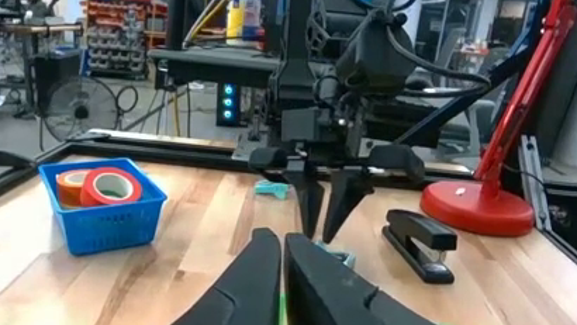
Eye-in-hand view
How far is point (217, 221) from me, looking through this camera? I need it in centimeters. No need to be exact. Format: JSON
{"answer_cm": 52}
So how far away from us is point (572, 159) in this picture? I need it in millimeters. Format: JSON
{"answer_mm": 3646}
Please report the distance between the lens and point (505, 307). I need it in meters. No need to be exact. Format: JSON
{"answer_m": 0.43}
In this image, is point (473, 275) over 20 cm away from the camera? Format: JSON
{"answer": true}
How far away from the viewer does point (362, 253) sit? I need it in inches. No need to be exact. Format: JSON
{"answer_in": 20}
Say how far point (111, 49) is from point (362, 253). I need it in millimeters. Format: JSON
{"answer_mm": 3698}
